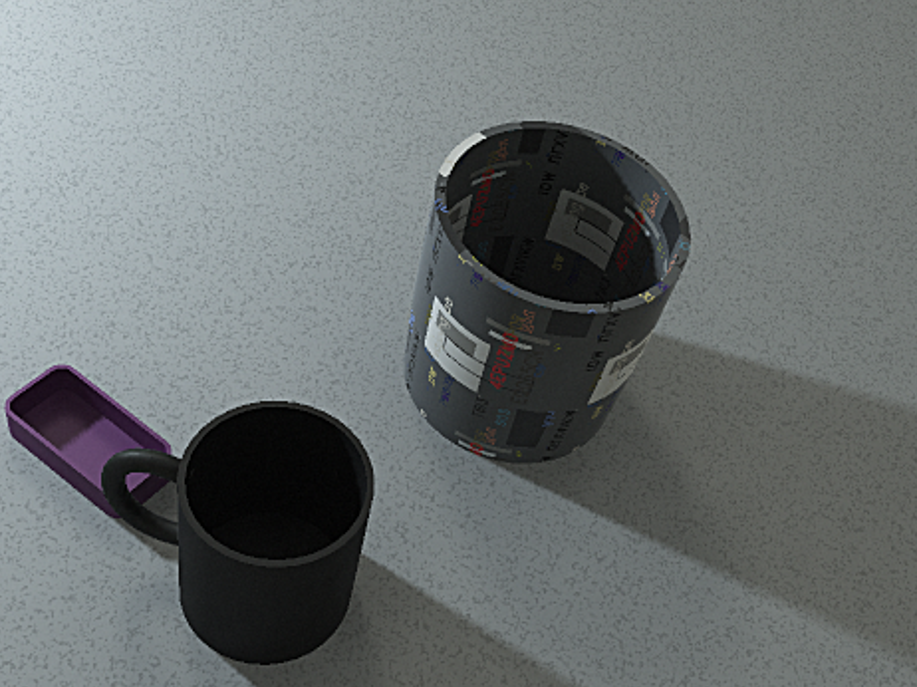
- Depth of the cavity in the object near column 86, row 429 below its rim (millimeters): 18
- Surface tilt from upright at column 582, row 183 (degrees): 0
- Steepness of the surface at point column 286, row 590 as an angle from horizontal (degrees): 90
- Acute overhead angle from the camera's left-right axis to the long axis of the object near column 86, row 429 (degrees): 37
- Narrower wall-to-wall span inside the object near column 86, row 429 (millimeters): 34
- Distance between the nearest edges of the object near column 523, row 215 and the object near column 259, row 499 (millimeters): 80
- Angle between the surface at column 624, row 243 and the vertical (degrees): 1
